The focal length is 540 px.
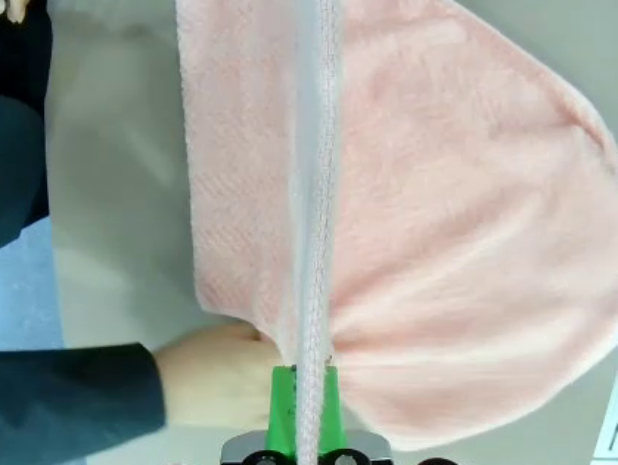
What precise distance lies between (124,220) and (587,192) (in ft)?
1.45

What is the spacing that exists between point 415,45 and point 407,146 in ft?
0.29

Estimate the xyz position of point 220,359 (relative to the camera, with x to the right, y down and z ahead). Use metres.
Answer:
(-0.071, 0.101, 0.415)

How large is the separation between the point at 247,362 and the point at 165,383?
68mm

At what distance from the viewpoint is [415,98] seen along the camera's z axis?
1.439 ft

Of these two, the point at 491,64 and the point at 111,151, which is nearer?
the point at 491,64

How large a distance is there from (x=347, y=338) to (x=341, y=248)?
0.09 metres

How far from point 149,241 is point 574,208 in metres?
0.40

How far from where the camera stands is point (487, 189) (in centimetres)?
44.3

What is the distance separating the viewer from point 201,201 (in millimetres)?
471

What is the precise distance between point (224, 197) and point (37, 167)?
23.5cm

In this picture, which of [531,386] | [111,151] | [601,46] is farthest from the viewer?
[111,151]

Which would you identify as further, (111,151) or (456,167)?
(111,151)

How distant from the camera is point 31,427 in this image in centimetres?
33.6

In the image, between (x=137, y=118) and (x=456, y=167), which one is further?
(x=137, y=118)

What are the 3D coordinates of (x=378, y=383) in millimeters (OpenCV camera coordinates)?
(67, 144, 498)

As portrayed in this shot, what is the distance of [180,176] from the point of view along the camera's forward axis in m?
0.50

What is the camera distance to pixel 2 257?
1.63 meters

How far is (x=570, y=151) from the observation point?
16.54 inches

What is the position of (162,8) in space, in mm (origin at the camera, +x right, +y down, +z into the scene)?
(-138, -214, 465)

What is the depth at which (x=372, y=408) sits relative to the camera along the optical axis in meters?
0.50

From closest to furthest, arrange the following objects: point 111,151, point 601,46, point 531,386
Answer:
point 601,46 < point 531,386 < point 111,151

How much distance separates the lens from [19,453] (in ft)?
1.10
